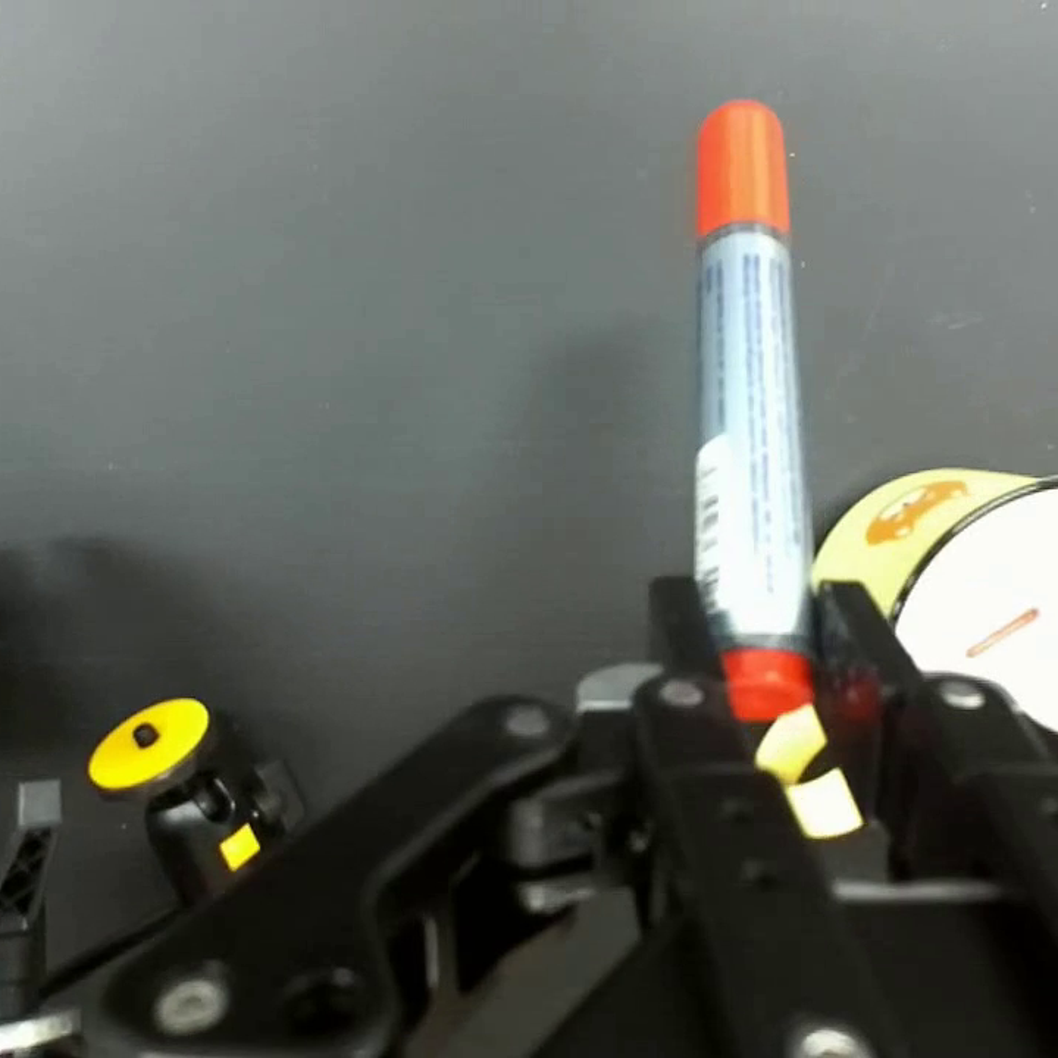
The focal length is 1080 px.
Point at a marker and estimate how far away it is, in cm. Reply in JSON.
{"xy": [751, 490], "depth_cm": 17.4}
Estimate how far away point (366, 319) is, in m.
0.32
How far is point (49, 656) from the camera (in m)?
0.33
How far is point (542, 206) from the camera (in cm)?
32.0
